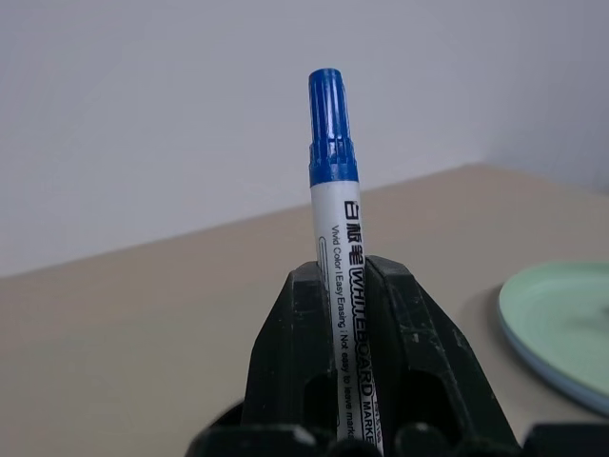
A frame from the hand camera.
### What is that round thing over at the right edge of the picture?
It looks like a pale green plate or shallow dish.

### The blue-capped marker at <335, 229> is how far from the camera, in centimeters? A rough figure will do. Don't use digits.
nine centimetres

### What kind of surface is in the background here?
It's a plain beige tabletop with a pale wall behind it.

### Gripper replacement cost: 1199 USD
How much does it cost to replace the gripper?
Replacing the gripper costs 1199 USD.

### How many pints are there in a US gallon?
There are 8 pints in a US gallon.

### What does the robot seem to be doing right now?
Gripping and holding a marker.

